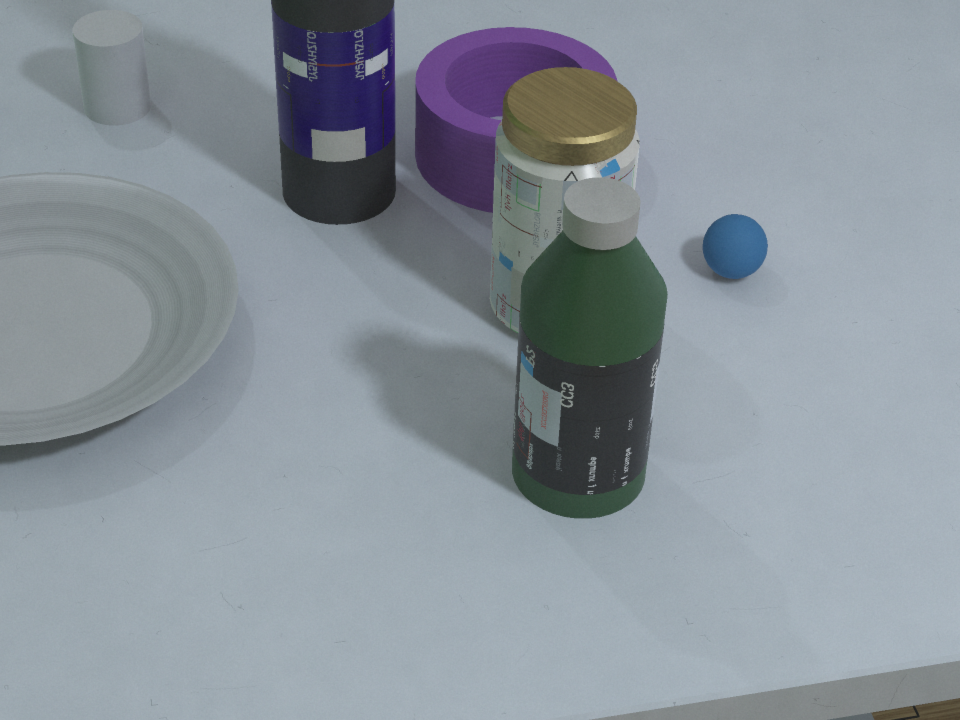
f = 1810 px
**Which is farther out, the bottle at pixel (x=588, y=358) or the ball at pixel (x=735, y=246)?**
ball

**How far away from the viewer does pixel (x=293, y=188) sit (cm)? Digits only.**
93

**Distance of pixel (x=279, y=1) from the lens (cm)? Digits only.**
86

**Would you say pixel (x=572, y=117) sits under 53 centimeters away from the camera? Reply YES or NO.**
NO.

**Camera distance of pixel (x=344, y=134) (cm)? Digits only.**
90

